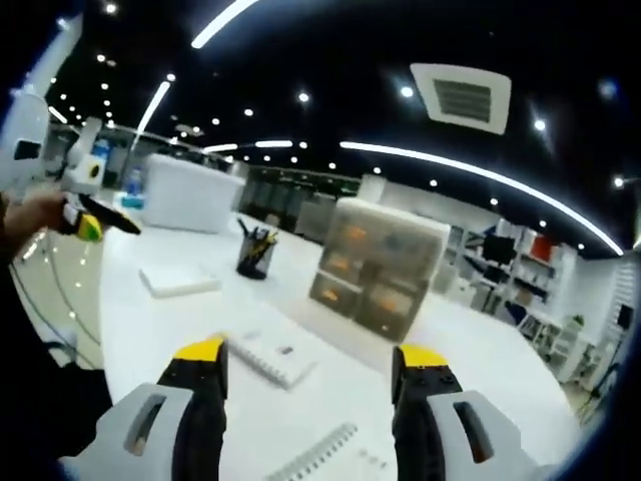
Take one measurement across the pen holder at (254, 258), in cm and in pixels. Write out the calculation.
Real size: about 7.4 cm
Edge pixels: (240, 254), (270, 262)
Size in the image = sqrt((270 - 240)^2 + (262 - 254)^2) = 31 px
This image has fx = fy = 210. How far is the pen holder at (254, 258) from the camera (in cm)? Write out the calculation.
Depth = focal length * real size / size in the image = 210 * 7.4 / 31 = 50.1 cm
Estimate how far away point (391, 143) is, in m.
3.560
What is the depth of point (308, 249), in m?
1.133
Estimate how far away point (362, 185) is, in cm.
562.0
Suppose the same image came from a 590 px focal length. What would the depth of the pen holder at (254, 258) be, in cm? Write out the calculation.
Depth = focal length * real size / size in the image = 590 * 7.4 / 31 = 140.8 cm
